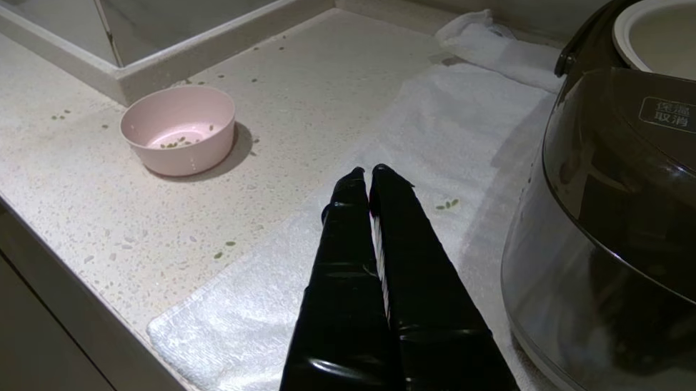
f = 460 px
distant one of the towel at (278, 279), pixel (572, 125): the towel at (278, 279)
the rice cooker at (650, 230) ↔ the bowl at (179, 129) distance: 0.481 metres
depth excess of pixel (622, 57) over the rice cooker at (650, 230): 0.137 metres
